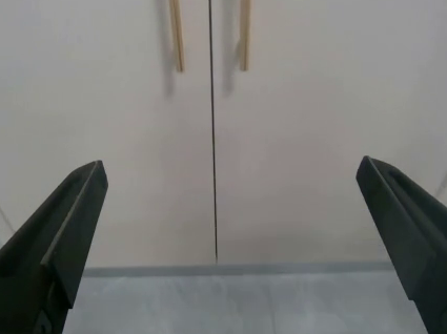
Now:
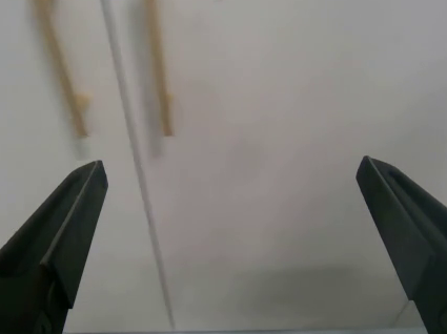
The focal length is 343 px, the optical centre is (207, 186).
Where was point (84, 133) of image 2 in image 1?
[181, 69]
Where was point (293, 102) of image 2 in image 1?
[333, 47]
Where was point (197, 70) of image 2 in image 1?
[269, 22]
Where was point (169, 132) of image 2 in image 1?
[245, 68]
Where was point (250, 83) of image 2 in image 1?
[304, 32]
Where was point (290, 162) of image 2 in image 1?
[326, 97]
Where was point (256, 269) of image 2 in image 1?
[291, 197]
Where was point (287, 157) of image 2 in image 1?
[325, 92]
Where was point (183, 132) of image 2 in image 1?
[252, 71]
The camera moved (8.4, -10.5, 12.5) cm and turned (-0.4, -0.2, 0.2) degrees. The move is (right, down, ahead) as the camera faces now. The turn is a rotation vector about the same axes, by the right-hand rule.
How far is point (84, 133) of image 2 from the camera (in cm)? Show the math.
Same point in image 1: (181, 69)
Lens distortion: small
With the camera's turn undone = (181, 69) rotated by (0.4, 0.2, -0.2) degrees = (182, 66)
Shift in x = 182 - 84 = 98 px
Pixels from centre = 182 - 207 = -25 px
Depth = (focal length × move right - pixels from centre × move ahead) / shift = (343 × 8.4 - (-25) × 12.5) / 98 = (2881.2 - (-312.5)) / 98 = 3193.7 / 98 = 32.6 cm
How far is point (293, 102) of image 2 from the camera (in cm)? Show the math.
Same point in image 1: (333, 47)
Lens distortion: small
With the camera's turn undone = (333, 47) rotated by (0.4, 0.2, -0.2) degrees = (334, 44)
Shift in y = 44 - 102 = -58 px
Pixels from centre = 44 - 186 = -142 px
Depth = (focal length × move down - pixels from centre × move ahead) / shift = (343 × (-10.5) - (-142) × 12.5) / (-58) = (-3601.5 - (-1775)) / (-58) = -1826.5 / (-58) = 31.5 cm
